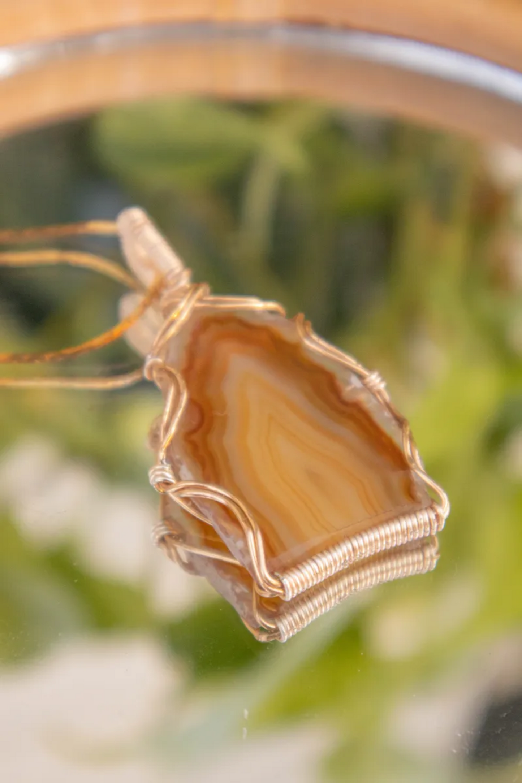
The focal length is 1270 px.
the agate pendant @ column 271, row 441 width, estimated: 32 mm
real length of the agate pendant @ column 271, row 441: 53 mm
